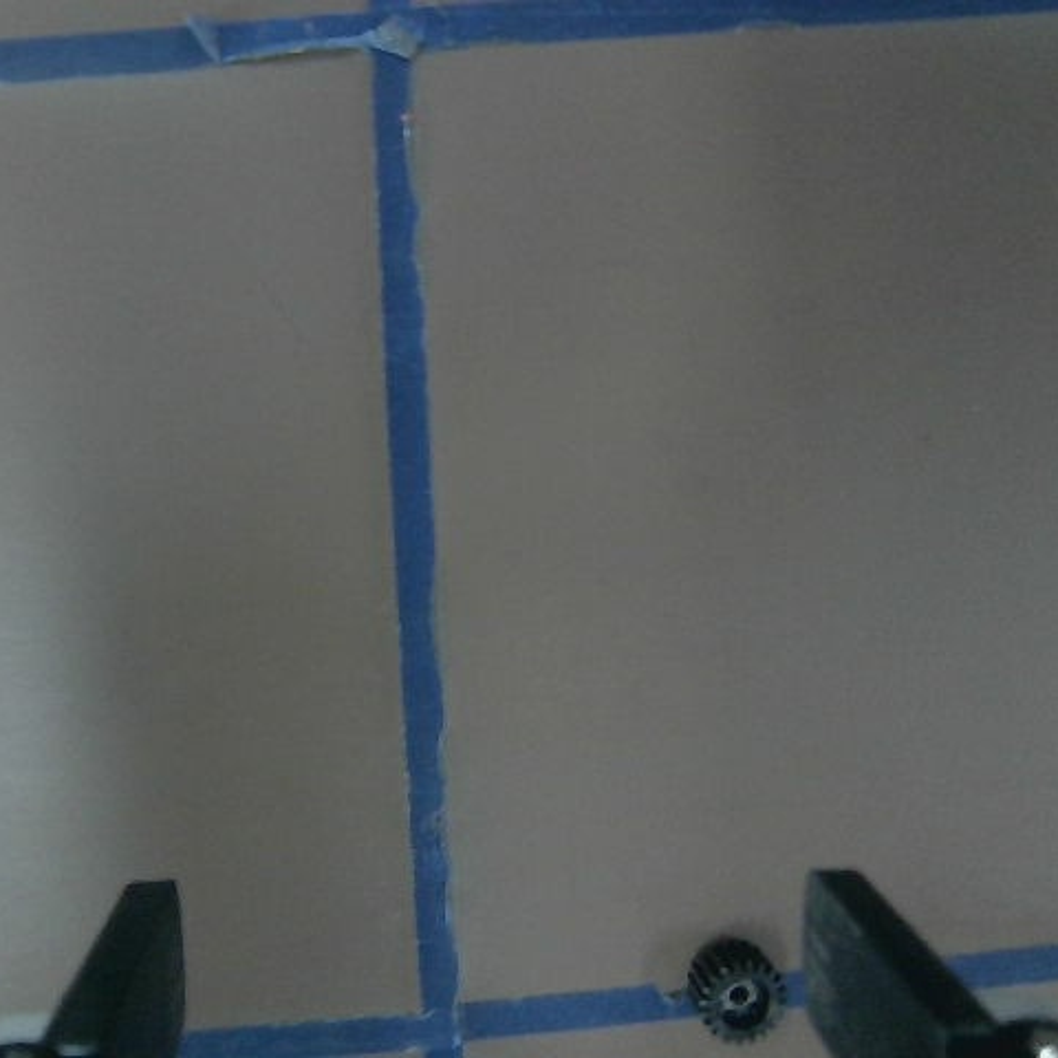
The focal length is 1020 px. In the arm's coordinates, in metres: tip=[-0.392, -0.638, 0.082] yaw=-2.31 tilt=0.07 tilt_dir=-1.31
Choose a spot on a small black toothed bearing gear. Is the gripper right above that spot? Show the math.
Small black toothed bearing gear: pixel (735, 981)
Spot straight below the gripper: (444, 748)
Offset right in the image ~ 0.070 m
Offset up in the image ~ -0.059 m
Image right, in the arm's axes = (cos(yaw), sin(yaw)) = (cos(-2.31), sin(-2.31)) = (-0.674, -0.739)
Image up, in the arm's axes = (-sin(yaw), cos(yaw)) = (0.739, -0.674)
Move = offset right * image right + offset up * image up = 0.070 * (-0.674, -0.739) + (-0.059) * (0.739, -0.674) = (-0.091, -0.012) m
Target = tip + move = (-0.392, -0.638) + (-0.091, -0.012) = (-0.483, -0.650) m
Distance to move = sqrt((-0.091)**2 + (-0.012)**2) = 0.092 m
Lined up (within 0.02 m)? 0.092 >= 0.02, so no
